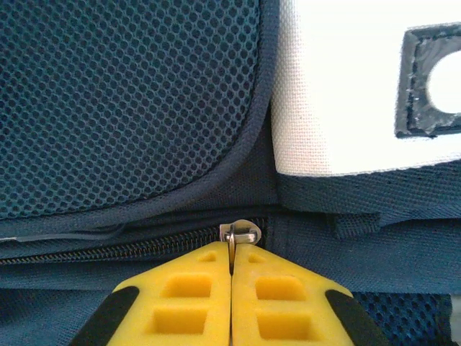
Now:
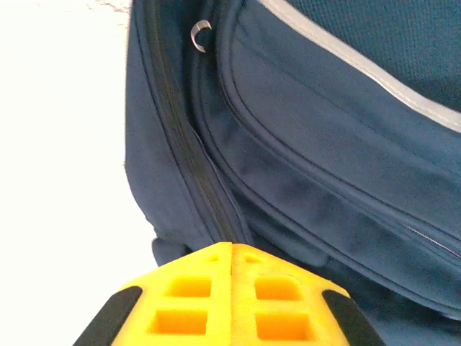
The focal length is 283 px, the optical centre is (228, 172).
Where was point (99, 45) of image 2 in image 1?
out of view
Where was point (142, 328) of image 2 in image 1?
on the gripper
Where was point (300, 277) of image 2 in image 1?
on the gripper
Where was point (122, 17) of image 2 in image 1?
out of view
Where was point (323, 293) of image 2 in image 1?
on the gripper
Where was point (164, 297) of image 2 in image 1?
on the gripper
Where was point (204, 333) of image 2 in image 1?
on the gripper
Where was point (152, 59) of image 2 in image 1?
out of view
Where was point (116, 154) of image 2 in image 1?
out of view
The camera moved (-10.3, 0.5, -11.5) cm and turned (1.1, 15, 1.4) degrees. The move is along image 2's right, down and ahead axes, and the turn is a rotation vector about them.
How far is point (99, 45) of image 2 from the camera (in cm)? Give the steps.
Same point in image 1: out of view, so can't triangulate
Depth ≈ 18.8 cm
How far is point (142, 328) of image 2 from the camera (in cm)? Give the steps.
Same point in image 1: it moves with the camera, so can't triangulate
Depth ≈ 5.0 cm
